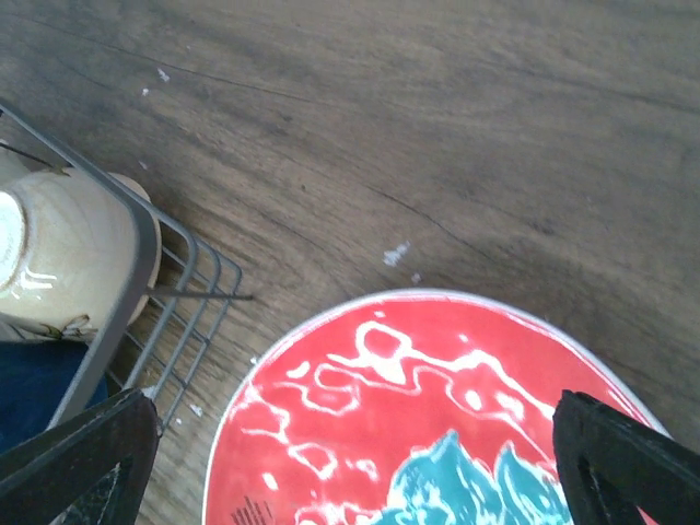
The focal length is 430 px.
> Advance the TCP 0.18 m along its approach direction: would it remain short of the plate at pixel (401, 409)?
nope
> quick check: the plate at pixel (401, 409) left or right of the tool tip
Right, I think.
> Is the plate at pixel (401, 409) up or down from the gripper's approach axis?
Move down.
